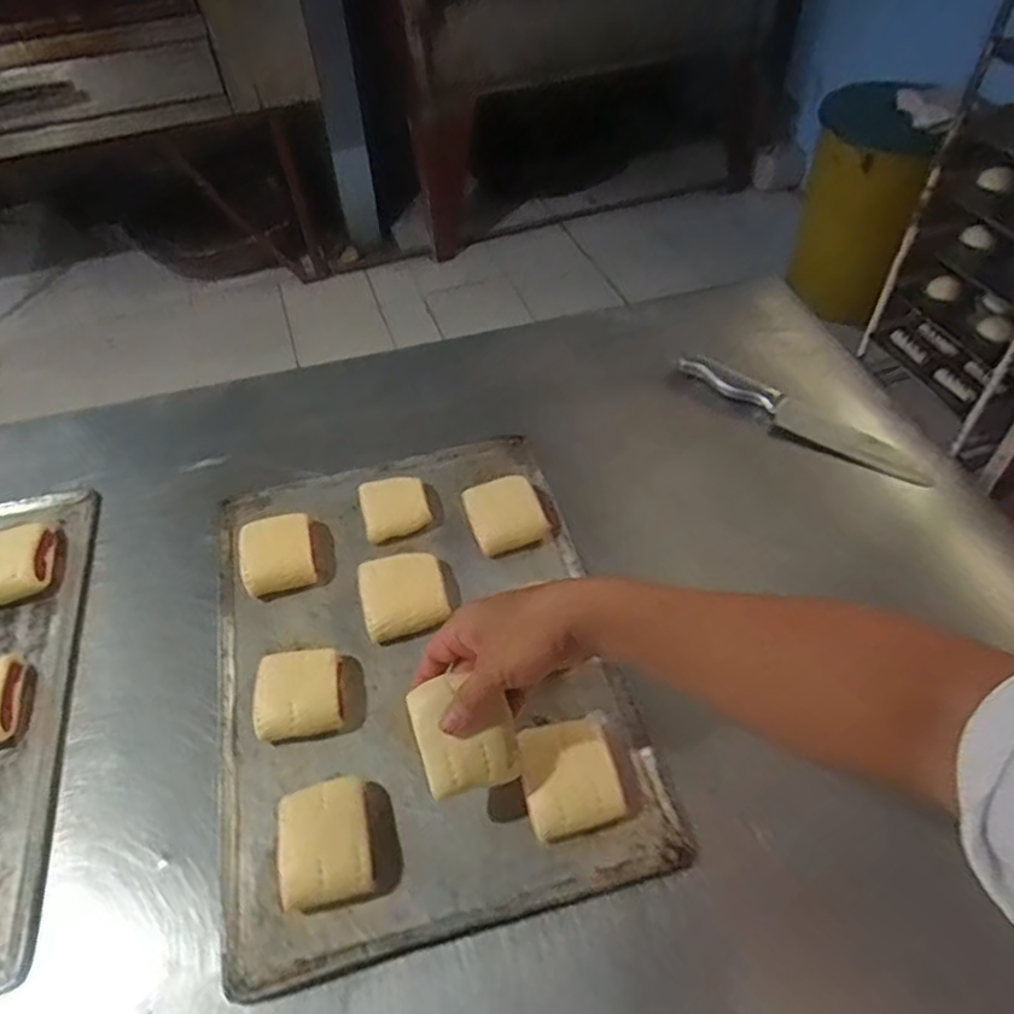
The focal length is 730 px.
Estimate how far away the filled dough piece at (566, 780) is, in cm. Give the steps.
Edges: (556, 723), (584, 833)
Actual size ≈ 8.4 cm
Size in the image = sqrt((584 - 556)^2 + (833 - 723)^2) = 114 px
Distance = focal length * actual size / size in the image = 730 * 8.4 / 114 = 53.8 cm
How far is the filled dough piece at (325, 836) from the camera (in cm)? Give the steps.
Edges: (325, 780), (325, 907)
Actual size ≈ 9.0 cm
Size in the image = 907 - 780 = 127 px
Distance = focal length * actual size / size in the image = 730 * 9.0 / 127 = 51.7 cm
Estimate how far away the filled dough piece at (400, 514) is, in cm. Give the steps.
Edges: (362, 516), (428, 498)
Actual size ≈ 6.9 cm
Size in the image = sqrt((428 - 362)^2 + (516 - 498)^2) = 68 px
Distance = focal length * actual size / size in the image = 730 * 6.9 / 68 = 74.1 cm
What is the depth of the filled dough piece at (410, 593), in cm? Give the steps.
Edges: (361, 606), (446, 586)
Actual size ≈ 7.8 cm
Size in the image = sqrt((446 - 361)^2 + (606 - 586)^2) = 87 px
Distance = focal length * actual size / size in the image = 730 * 7.8 / 87 = 65.4 cm
